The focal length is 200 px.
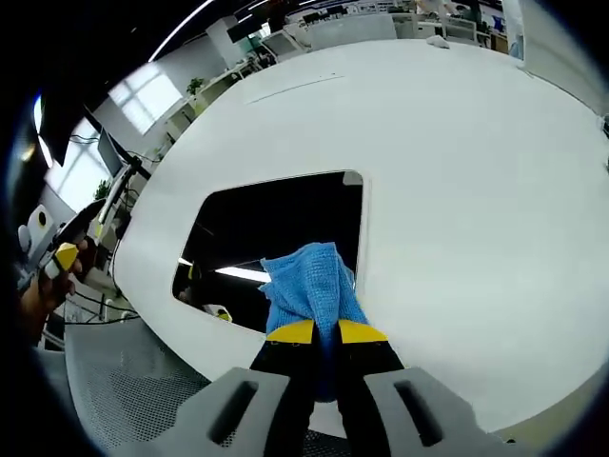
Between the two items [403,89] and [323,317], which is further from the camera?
[403,89]

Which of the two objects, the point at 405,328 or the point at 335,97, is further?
the point at 335,97

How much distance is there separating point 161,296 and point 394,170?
1.106 feet

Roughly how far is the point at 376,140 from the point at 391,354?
21.6 cm

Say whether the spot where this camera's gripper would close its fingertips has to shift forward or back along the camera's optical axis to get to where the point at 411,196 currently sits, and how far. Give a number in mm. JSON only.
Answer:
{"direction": "forward", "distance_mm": 33}

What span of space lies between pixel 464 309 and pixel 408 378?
0.291 ft

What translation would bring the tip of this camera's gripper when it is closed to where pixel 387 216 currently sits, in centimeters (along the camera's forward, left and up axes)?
(3.2, -4.8, 6.8)

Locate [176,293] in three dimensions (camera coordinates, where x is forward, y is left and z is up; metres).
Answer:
(0.198, 0.175, -0.078)

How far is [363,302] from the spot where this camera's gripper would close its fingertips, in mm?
23

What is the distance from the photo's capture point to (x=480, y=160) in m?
0.150

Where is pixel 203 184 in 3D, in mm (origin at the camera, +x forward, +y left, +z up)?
(305, 198, 84)

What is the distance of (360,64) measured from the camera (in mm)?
393

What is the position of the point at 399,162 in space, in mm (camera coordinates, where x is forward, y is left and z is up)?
(183, -85, 71)

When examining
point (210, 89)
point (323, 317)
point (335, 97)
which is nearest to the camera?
point (323, 317)

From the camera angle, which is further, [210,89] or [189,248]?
[210,89]

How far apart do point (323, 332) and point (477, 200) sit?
0.547 feet

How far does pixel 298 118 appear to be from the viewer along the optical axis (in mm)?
299

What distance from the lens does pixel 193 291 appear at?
0.620 feet

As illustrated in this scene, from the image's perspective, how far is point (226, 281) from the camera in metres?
0.180

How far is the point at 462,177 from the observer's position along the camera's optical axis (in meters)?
0.150

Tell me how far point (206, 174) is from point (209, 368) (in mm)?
315

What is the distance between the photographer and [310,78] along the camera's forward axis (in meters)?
0.419

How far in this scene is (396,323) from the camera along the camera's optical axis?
0.389ft

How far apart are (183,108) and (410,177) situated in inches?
213.70

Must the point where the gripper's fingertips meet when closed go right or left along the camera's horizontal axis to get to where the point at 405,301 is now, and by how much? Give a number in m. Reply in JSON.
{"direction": "right", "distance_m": 0.051}

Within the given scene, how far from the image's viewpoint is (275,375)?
0.057 m

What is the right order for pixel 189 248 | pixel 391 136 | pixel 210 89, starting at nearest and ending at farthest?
1. pixel 391 136
2. pixel 189 248
3. pixel 210 89
